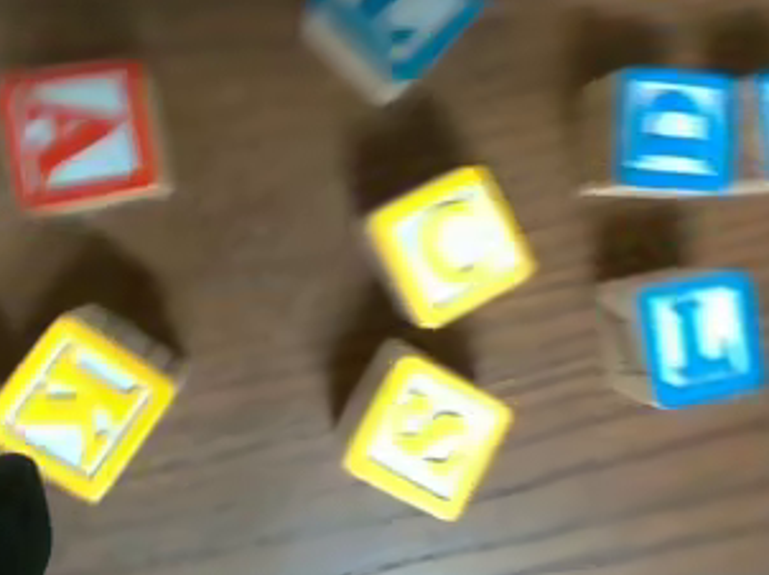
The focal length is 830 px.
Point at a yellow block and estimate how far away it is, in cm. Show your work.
Pixel: (80, 405)
Endpoints: (18, 369), (135, 450)
Size in the image = √((135 − 18)² + (450 − 369)²) = 142 px
True size ≈ 3.0 cm
Depth = focal length × true size ÷ size in the image = 830 × 3.0 ÷ 142 = 17.5 cm
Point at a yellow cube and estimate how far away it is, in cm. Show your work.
Pixel: (446, 237)
Endpoints: (387, 278), (510, 217)
Size in the image = √((510 − 387)² + (278 − 217)²) = 137 px
True size ≈ 3.2 cm
Depth = focal length × true size ÷ size in the image = 830 × 3.2 ÷ 137 = 19.4 cm
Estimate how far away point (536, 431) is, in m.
0.229
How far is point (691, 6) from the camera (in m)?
0.243
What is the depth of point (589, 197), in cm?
23.4
